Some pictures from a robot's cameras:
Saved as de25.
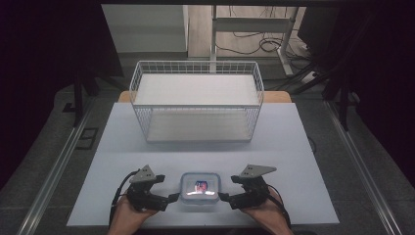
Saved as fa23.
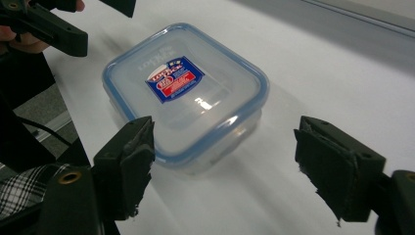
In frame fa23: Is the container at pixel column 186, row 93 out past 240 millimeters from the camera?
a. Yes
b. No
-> b
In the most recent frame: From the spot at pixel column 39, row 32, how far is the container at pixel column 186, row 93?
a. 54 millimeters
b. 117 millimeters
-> b
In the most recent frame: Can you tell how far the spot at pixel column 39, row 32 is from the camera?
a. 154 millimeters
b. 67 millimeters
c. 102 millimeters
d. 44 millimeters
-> a
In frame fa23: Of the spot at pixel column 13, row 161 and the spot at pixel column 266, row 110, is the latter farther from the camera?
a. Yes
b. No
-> b
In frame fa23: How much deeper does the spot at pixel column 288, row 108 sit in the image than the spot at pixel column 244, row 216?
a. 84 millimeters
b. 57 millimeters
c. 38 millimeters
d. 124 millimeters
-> c
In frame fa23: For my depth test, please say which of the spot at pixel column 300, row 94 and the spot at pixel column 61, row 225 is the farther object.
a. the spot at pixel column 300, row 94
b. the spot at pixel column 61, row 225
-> a
